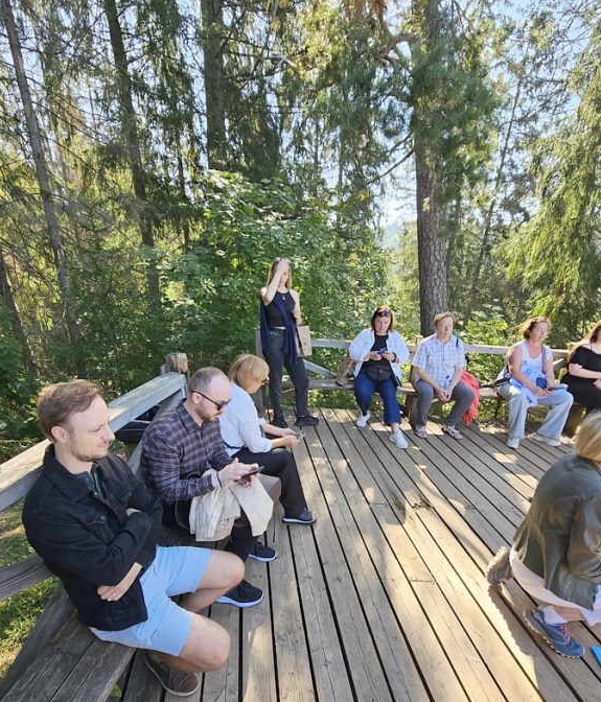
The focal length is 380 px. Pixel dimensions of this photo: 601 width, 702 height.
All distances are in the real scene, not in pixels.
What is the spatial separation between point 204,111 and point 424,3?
3.80m

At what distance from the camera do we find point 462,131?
4782mm

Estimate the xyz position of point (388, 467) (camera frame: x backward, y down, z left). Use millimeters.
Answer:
(-3300, 1036, -781)

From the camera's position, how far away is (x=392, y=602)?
190cm

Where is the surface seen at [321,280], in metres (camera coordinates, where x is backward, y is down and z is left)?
(-5.02, -0.92, -0.28)

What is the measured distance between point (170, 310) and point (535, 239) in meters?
5.71

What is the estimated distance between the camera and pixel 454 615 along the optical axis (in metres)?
1.83

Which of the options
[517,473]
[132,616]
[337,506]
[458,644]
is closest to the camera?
[132,616]

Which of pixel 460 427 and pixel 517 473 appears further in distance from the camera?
pixel 460 427

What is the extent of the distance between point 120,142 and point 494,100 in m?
5.52

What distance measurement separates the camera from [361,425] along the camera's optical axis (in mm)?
4110

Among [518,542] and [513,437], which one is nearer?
[518,542]

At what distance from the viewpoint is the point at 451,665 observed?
1.57 metres

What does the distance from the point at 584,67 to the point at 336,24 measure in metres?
3.39

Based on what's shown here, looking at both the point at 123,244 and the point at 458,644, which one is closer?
the point at 458,644

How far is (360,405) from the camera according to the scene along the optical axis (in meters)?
4.08

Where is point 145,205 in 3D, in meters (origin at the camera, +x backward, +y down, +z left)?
(-6.40, -2.39, 2.54)

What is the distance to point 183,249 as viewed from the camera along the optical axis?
7191mm

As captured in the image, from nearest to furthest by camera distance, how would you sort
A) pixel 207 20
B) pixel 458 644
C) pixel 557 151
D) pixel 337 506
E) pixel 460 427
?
pixel 458 644
pixel 337 506
pixel 460 427
pixel 557 151
pixel 207 20

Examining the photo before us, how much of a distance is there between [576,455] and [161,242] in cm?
726

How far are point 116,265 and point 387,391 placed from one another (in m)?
4.39

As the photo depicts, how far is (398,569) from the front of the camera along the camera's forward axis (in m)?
2.13

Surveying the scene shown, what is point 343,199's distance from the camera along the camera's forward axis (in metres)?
6.28
